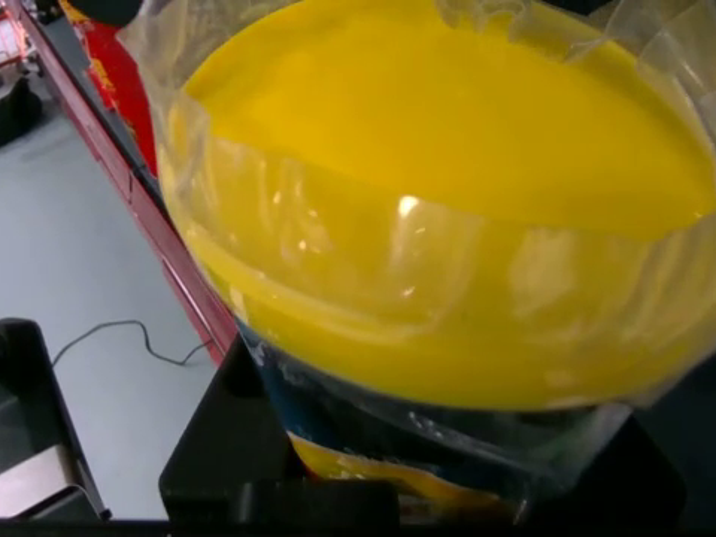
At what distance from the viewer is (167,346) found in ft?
4.789

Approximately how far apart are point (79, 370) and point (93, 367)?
4.4 cm

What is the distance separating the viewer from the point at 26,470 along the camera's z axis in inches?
15.38

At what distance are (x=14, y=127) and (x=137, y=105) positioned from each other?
2538mm

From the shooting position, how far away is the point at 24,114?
2437 millimetres

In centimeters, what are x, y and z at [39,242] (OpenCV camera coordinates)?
(-124.2, -10.2, 188.4)

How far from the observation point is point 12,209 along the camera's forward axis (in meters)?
2.059

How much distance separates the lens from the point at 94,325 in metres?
1.566

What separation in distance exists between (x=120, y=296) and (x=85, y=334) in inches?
6.30

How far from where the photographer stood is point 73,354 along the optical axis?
4.971 ft

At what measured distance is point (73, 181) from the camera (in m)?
2.086

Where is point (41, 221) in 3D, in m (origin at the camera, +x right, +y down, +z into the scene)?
(-1.288, -0.191, 1.963)

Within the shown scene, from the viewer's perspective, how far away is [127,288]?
1637 mm

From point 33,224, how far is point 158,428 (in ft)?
3.892

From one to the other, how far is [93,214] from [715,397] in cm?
208.6

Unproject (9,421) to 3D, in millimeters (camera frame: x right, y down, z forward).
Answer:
(-309, 136, 428)

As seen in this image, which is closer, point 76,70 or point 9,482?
point 9,482

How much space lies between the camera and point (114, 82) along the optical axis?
0.432 metres

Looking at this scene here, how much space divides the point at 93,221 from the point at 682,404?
204.3 cm
